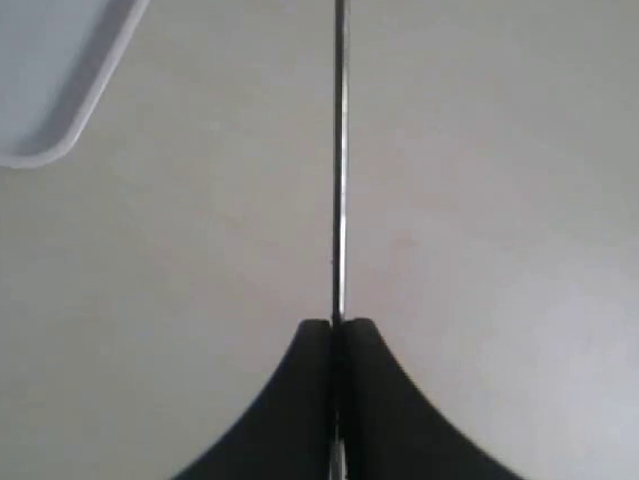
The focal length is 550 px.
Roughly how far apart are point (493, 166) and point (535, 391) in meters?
0.158

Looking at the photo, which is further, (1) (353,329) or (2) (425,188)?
(2) (425,188)

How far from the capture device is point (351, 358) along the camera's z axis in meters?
0.100

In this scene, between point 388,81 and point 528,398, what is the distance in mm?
235

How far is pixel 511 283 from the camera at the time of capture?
14.96 inches

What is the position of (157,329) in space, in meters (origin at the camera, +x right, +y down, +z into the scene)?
(-0.091, 0.050, 0.317)

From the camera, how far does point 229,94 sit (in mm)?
325

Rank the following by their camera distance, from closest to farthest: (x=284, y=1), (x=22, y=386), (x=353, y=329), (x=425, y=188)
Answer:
(x=353, y=329) → (x=22, y=386) → (x=284, y=1) → (x=425, y=188)

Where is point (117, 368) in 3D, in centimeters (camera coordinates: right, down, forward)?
(-11.1, 7.0, 31.2)

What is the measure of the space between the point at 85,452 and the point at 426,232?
9.22 inches

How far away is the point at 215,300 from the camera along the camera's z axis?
326mm

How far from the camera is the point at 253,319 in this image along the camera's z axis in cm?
33.2

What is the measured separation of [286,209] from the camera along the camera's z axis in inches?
13.21

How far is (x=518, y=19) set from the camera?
1.243 feet

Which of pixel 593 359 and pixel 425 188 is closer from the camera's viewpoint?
pixel 425 188

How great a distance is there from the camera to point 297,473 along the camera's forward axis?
0.067 m

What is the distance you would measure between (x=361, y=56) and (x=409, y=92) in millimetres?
39

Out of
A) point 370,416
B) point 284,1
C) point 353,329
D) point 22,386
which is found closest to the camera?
point 370,416

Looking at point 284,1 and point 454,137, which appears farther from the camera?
point 454,137

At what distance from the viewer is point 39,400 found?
0.303m

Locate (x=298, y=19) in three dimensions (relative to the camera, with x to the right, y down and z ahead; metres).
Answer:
(-0.013, -0.136, 0.335)

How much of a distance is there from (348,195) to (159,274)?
0.121 meters

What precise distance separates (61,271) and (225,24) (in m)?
0.168
